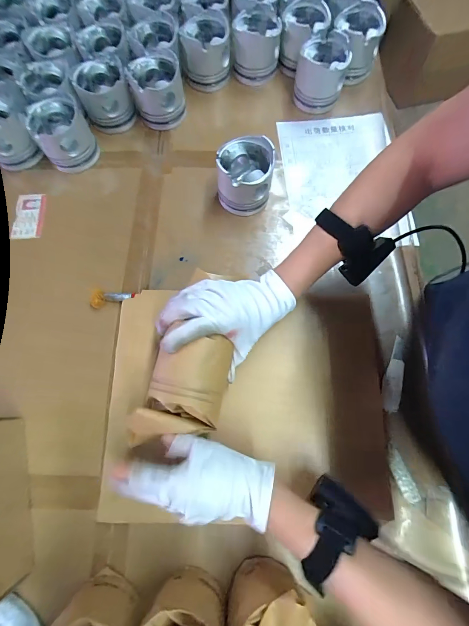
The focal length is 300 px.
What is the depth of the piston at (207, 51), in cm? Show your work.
Edge pixels: (203, 11), (207, 92)
Actual size ≈ 16.2 cm
Apparent size = √((207 − 203)² + (92 − 11)²) = 81 px
Depth = focal length × actual size ÷ apparent size = 300 × 16.2 ÷ 81 = 60.0 cm
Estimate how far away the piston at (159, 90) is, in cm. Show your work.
Edge pixels: (151, 51), (167, 129)
Actual size ≈ 15.4 cm
Apparent size = √((167 − 151)² + (129 − 51)²) = 80 px
Depth = focal length × actual size ÷ apparent size = 300 × 15.4 ÷ 80 = 57.8 cm
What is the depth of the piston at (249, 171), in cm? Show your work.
Edge pixels: (245, 136), (245, 216)
Actual size ≈ 13.5 cm
Apparent size = 216 − 136 = 80 px
Depth = focal length × actual size ÷ apparent size = 300 × 13.5 ÷ 80 = 50.6 cm
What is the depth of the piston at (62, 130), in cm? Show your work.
Edge pixels: (42, 100), (83, 170)
Actual size ≈ 15.0 cm
Apparent size = √((83 − 42)² + (170 − 100)²) = 81 px
Depth = focal length × actual size ÷ apparent size = 300 × 15.0 ÷ 81 = 55.6 cm
